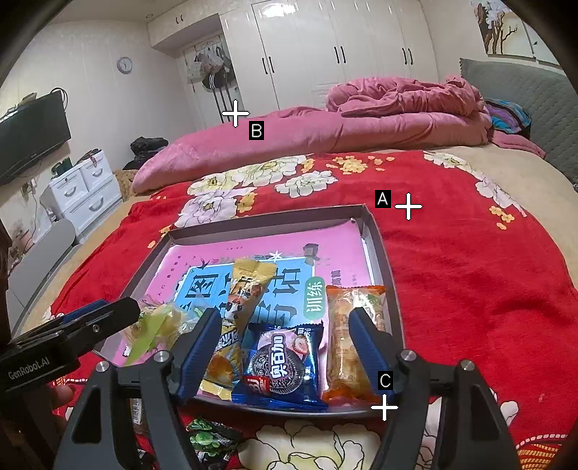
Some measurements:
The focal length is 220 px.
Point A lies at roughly 26.2 cm from the camera.
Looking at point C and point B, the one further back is point B.
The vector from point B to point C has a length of 348.5 cm.
